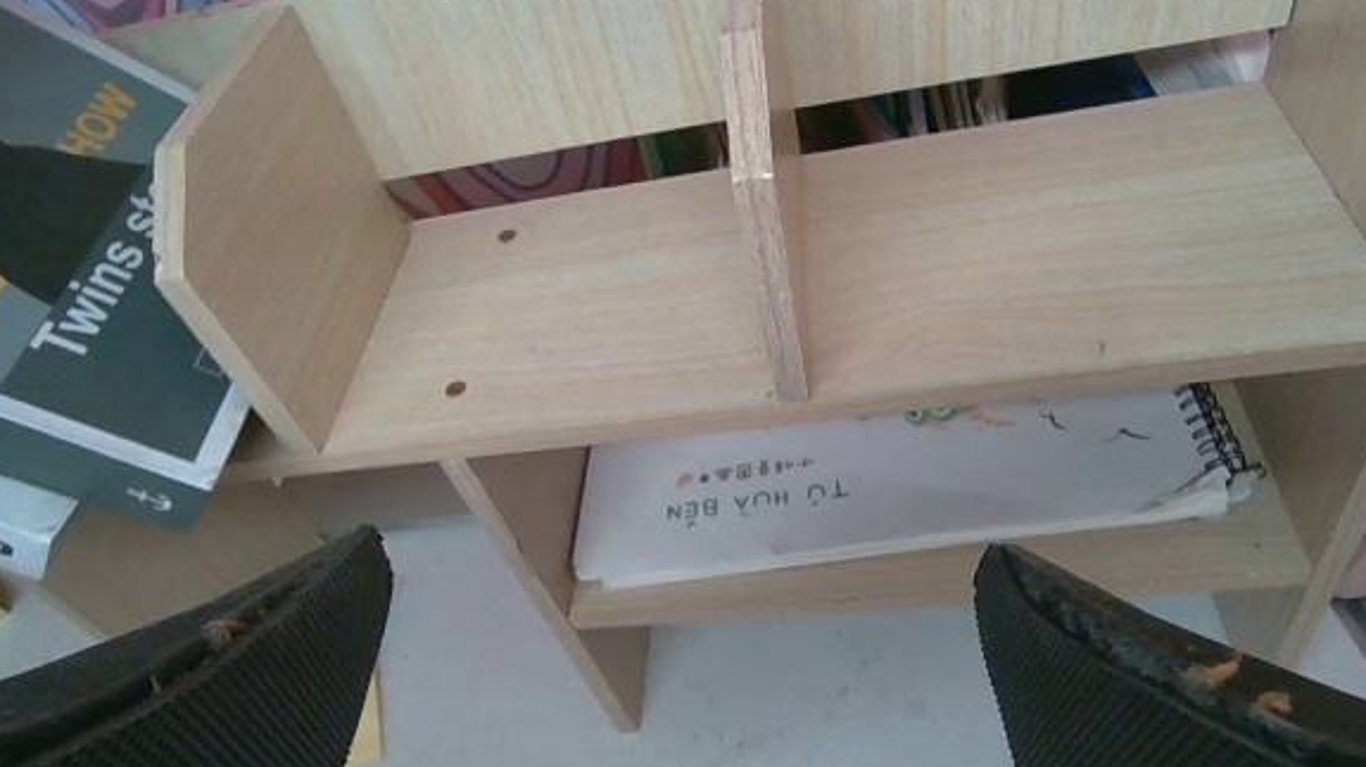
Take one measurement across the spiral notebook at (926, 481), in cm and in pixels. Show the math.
Actual span ≈ 29.3 cm
Endpoints: (580, 520), (1241, 446)
Span in the image = √((1241 - 580)² + (520 - 446)²) = 665 px
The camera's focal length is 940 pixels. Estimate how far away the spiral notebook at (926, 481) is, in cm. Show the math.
Distance = focal length · actual span / span in the image = 940 · 29.3 / 665 = 41.4 cm
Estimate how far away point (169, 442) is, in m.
0.32
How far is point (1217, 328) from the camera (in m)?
0.29
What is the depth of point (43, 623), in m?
0.69
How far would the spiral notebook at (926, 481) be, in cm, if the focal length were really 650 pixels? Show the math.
Distance = focal length · actual span / span in the image = 650 · 29.3 / 665 = 28.6 cm
